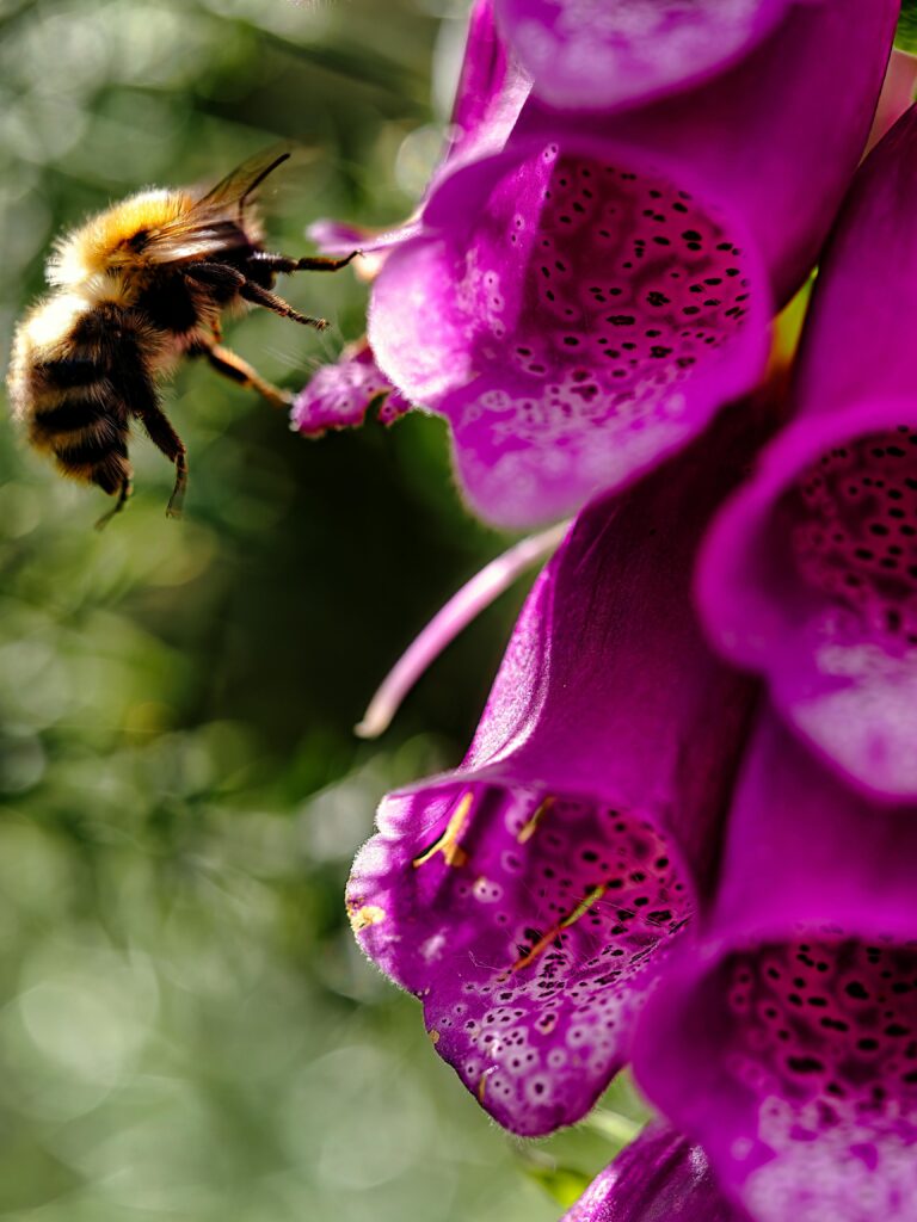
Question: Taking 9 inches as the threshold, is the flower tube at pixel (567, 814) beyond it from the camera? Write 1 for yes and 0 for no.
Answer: 0

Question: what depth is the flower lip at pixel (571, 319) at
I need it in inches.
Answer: 5.9 inches

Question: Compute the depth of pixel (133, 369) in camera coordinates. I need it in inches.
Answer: 8.5 inches

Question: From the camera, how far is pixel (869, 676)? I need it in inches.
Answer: 5.4 inches

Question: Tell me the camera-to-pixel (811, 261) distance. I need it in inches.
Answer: 5.7 inches

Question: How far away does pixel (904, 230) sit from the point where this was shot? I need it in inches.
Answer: 5.7 inches

